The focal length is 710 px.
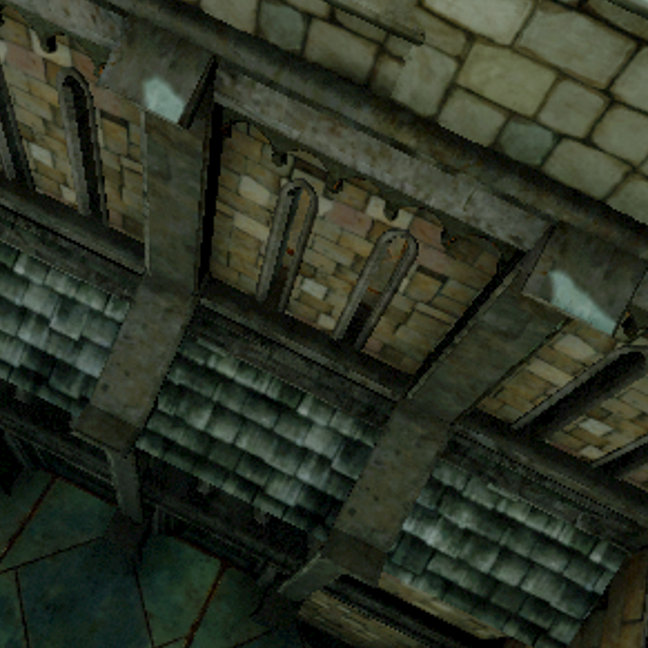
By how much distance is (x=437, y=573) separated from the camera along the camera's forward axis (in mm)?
9703

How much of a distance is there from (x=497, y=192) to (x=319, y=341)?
397 centimetres

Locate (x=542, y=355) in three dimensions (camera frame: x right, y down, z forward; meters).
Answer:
(2.06, 0.26, 6.74)

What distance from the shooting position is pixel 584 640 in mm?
9855

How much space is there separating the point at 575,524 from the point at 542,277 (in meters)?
5.35

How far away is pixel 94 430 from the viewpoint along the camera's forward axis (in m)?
8.92

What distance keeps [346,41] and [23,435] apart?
1062cm

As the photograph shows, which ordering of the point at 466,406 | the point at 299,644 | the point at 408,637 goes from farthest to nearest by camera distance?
the point at 299,644
the point at 408,637
the point at 466,406

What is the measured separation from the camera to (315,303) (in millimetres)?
7799

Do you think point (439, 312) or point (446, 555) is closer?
point (439, 312)

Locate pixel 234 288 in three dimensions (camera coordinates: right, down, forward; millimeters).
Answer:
(-989, -463, 8319)

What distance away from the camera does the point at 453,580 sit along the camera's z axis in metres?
9.69

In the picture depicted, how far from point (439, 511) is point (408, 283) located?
151 inches

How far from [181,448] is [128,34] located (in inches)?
245

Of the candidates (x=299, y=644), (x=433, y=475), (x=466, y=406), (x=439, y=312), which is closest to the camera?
(x=439, y=312)

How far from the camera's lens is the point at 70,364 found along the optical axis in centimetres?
965

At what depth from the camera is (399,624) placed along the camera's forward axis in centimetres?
1275

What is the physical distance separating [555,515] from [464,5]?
23.1 ft

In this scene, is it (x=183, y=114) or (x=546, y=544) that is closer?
(x=183, y=114)

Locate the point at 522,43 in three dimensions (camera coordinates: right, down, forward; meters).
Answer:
(1.08, -1.52, 3.59)

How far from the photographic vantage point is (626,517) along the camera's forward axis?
9.08 meters

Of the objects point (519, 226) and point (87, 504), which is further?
point (87, 504)

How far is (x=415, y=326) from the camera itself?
7.28 m
